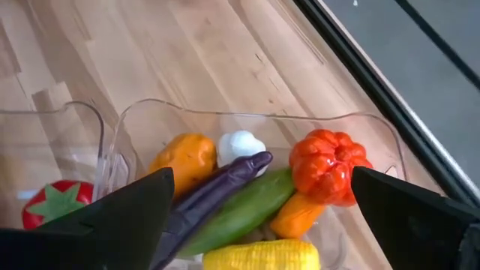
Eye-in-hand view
Q1. Would turning the camera left swing it away from or toward the veggie bin at (155, 120)?
A1. toward

Q2. Pushing the veggie bin at (155, 120) from its right side in the image, would it travel toward the middle or the edge of the photo?
A2. the edge

